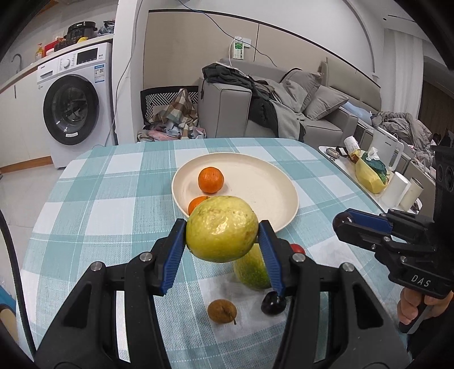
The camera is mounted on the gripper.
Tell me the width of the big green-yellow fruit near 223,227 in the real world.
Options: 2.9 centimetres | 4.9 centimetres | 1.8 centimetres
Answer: 4.9 centimetres
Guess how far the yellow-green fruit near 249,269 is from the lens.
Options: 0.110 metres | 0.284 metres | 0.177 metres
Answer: 0.177 metres
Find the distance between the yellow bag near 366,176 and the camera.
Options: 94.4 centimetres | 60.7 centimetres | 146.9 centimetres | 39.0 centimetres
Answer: 60.7 centimetres
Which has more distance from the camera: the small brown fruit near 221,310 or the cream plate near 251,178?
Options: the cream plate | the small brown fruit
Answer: the cream plate
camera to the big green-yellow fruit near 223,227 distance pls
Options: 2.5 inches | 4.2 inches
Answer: 4.2 inches
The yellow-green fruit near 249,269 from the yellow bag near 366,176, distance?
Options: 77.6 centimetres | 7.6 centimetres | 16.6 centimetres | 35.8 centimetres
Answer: 77.6 centimetres
